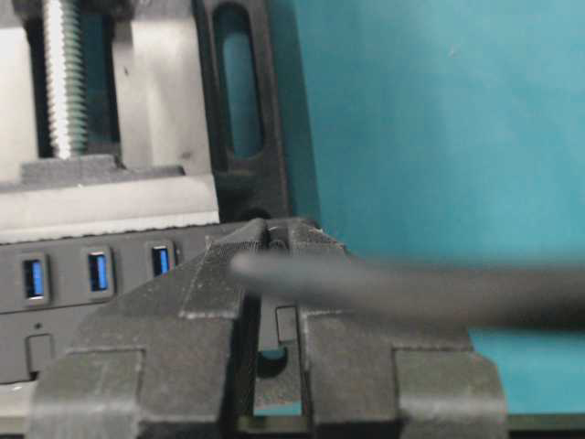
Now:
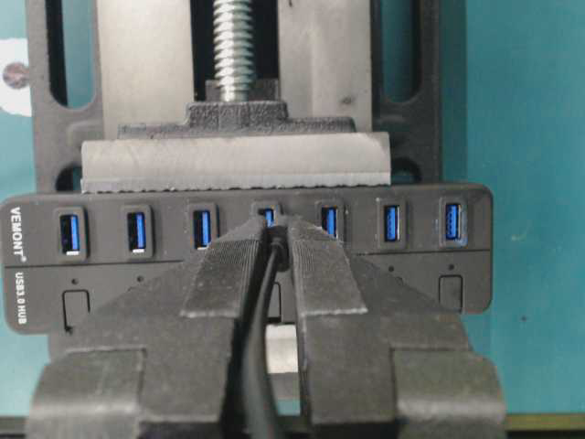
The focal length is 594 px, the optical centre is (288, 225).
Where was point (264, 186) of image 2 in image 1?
[96, 232]
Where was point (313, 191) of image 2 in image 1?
[145, 234]
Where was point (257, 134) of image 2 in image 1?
[88, 185]
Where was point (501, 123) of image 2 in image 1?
[350, 173]
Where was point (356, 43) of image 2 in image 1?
[191, 103]
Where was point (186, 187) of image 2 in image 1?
[17, 239]
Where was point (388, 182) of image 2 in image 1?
[216, 221]
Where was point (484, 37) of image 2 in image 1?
[324, 97]
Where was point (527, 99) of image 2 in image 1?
[372, 149]
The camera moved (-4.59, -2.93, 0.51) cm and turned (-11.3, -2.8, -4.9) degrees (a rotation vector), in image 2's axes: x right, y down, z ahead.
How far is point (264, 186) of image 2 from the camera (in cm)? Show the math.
In image 1: (96, 232)
Lens distortion: small
With the camera's turn undone = (96, 232) rotated by (11.3, 2.8, 4.9) degrees = (129, 99)
Shift in x = 129 - 264 = -135 px
Pixels from centre = 129 - 288 = -159 px
Depth = (focal length * move right - pixels from centre * move ahead) / shift = (594 * (-4.59) - (-159) * 0.51) / (-135) = (-2726.46 - (-81.09)) / (-135) = -2645.37 / (-135) = 19.6 cm
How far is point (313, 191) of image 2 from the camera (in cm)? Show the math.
In image 1: (145, 234)
Lens distortion: small
With the camera's turn undone = (145, 234) rotated by (11.3, 2.8, 4.9) degrees = (178, 105)
Shift in x = 178 - 313 = -135 px
Pixels from centre = 178 - 288 = -110 px
Depth = (focal length * move right - pixels from centre * move ahead) / shift = (594 * (-4.59) - (-110) * 0.51) / (-135) = (-2726.46 - (-56.1)) / (-135) = -2670.36 / (-135) = 19.8 cm
